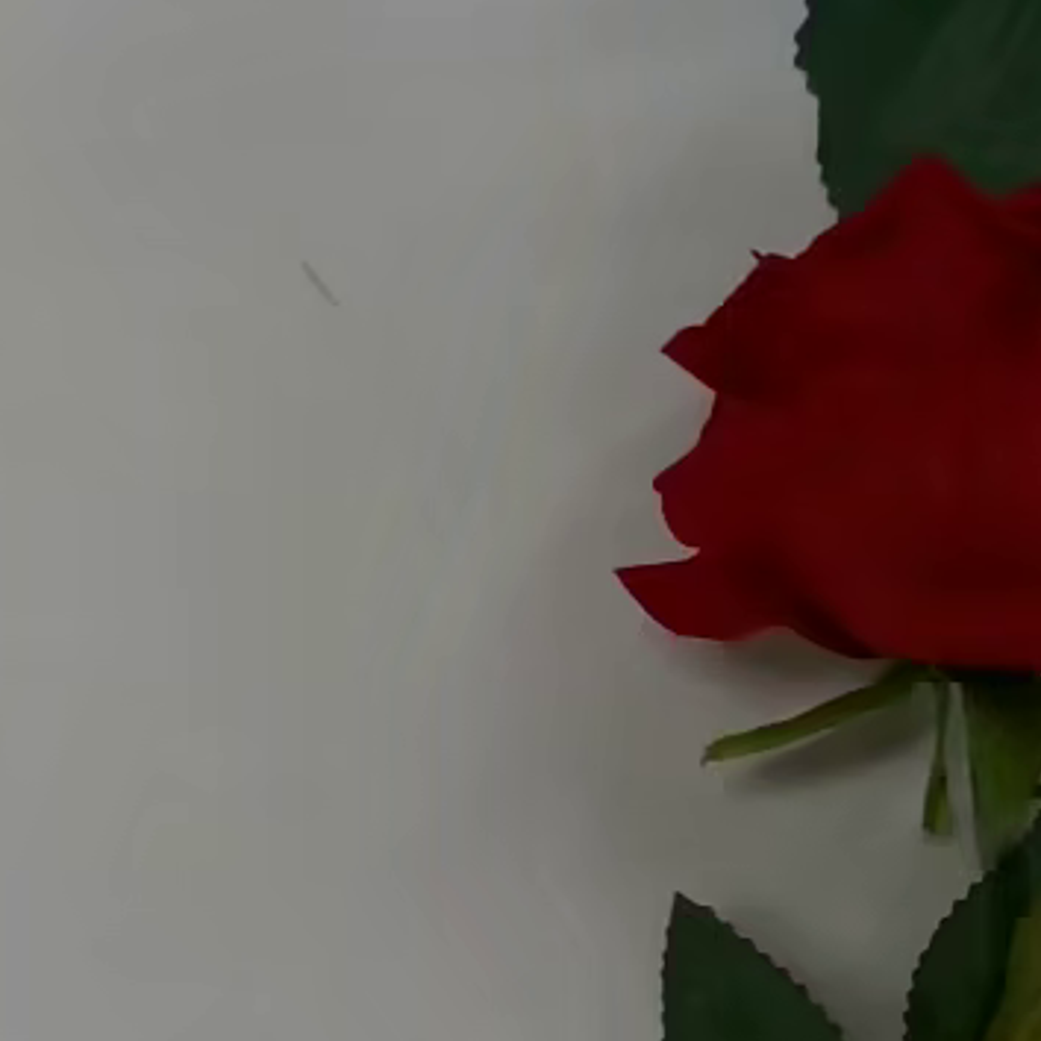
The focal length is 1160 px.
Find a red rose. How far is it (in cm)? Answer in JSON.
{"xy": [971, 451], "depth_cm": 12.7}
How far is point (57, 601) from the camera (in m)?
0.166
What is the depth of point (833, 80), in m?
0.195
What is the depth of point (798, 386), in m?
0.134
